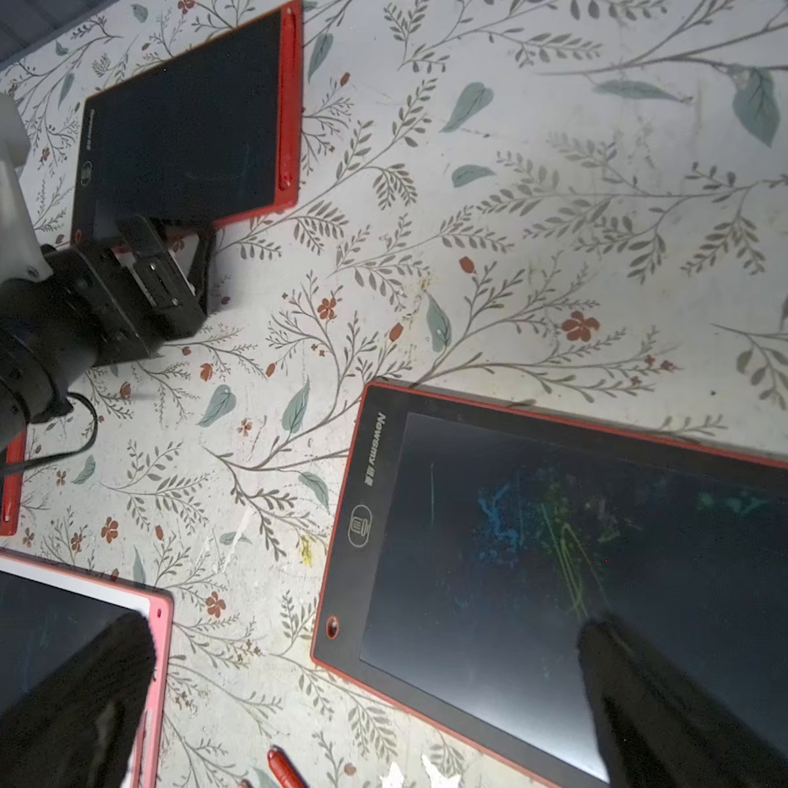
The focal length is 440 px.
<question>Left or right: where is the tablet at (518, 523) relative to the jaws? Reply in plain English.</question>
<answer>Compared with the jaws, the tablet at (518, 523) is off to the right.</answer>
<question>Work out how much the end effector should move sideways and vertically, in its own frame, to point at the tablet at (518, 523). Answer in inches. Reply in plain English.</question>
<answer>The sideways and vertical offset from the gripper's axis to the tablet at (518, 523) is 2.6 in right and 2.3 in down.</answer>
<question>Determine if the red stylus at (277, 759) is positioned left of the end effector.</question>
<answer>yes</answer>
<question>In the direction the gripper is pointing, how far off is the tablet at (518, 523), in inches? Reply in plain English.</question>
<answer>The remaining forward travel before the fingers are even with the tablet at (518, 523) is 3.8 in.</answer>
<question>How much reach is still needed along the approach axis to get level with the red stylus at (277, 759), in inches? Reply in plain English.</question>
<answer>The remaining forward travel before the fingers are even with the red stylus at (277, 759) is 2.6 in.</answer>
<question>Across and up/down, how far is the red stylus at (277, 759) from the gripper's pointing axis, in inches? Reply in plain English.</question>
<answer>To line the gripper up with the red stylus at (277, 759) in its own frame, it should move 2.1 in left and 7.3 in down.</answer>
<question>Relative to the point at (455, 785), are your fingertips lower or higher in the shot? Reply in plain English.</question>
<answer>In the shot, the fingertips appear higher than the point at (455, 785).</answer>
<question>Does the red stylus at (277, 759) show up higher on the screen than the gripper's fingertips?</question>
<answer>No.</answer>
